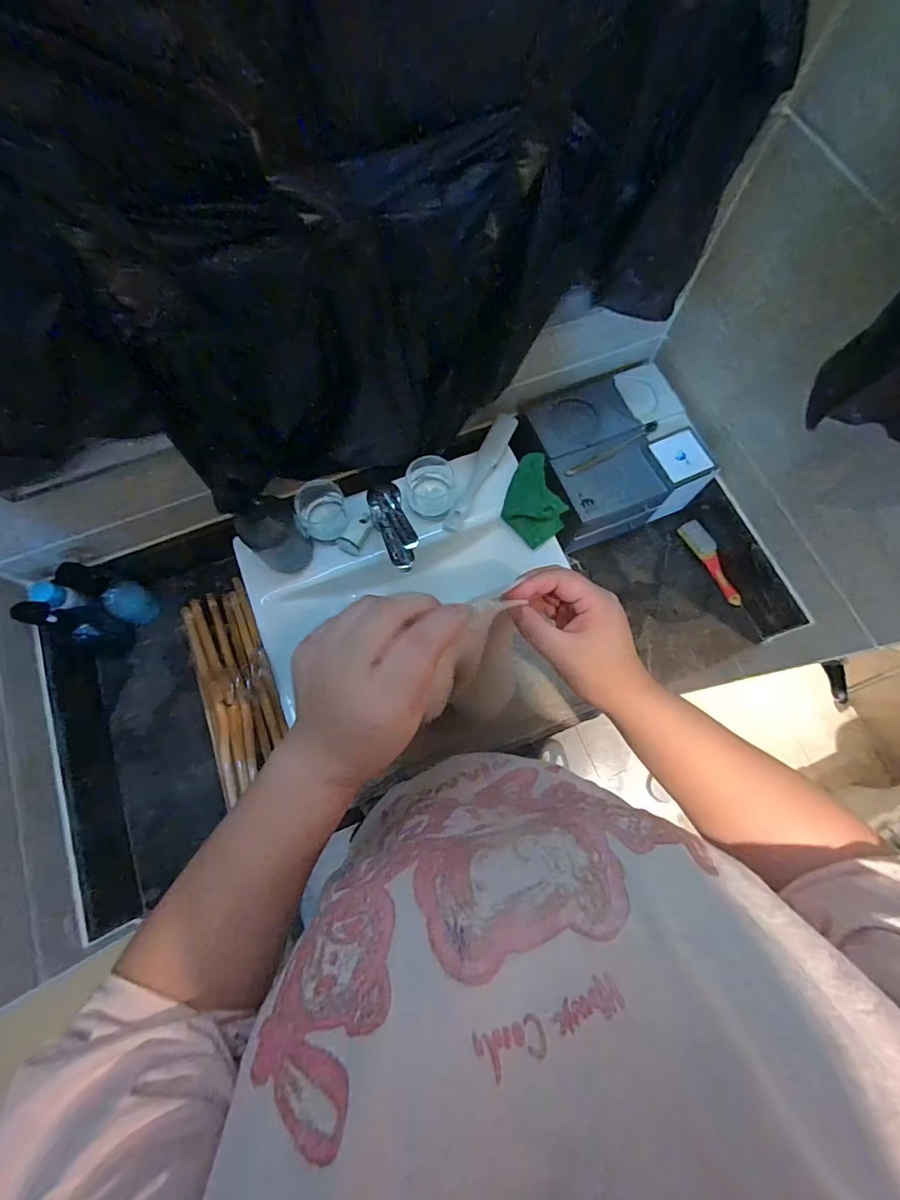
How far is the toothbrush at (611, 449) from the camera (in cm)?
77.2
